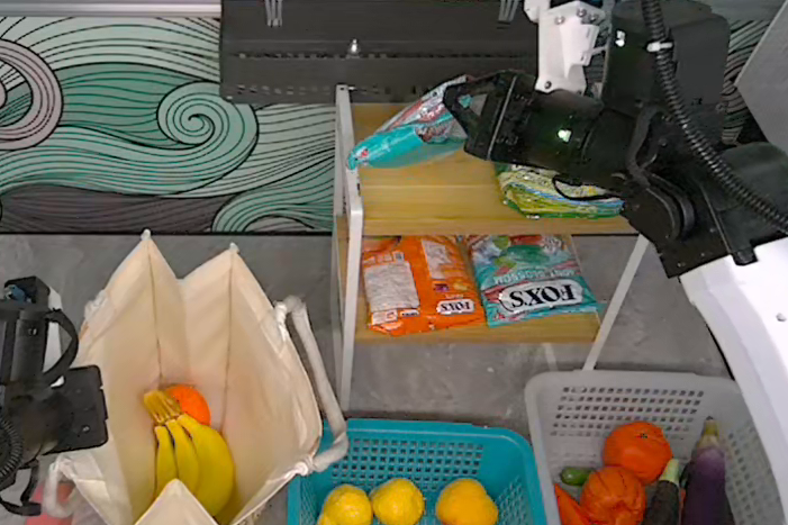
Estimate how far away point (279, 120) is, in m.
1.114
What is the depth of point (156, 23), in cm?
101.6
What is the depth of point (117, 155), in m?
1.189
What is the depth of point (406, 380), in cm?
107.5
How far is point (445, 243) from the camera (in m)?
0.968
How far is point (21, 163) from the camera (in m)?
1.164
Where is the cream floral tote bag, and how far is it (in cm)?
(216, 389), 104.3 cm
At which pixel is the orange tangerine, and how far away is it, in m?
(188, 399), 0.982 m
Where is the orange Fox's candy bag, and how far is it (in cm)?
(410, 284), 93.6 cm
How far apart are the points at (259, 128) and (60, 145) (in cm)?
28.4
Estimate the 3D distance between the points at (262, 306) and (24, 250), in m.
0.566
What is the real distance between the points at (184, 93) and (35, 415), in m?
0.606
